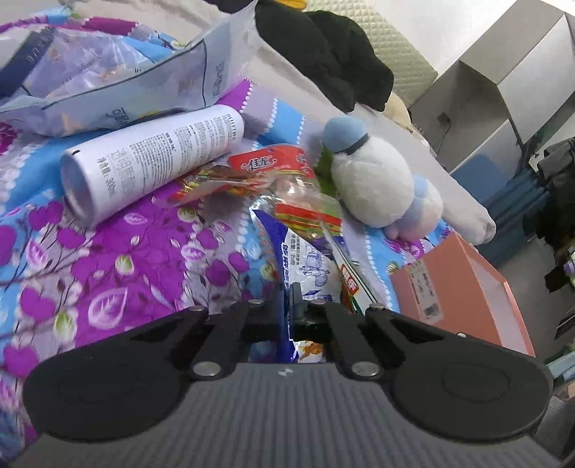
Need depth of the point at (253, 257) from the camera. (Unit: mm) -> Roughly 246 millimetres.
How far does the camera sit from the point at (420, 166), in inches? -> Roughly 28.1 inches.
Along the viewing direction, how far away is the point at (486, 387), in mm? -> Roughly 42 millimetres.
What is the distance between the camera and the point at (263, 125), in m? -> Roughly 0.343 metres.
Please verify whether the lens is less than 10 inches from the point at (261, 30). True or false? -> False.
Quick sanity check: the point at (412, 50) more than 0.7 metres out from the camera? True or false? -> True.
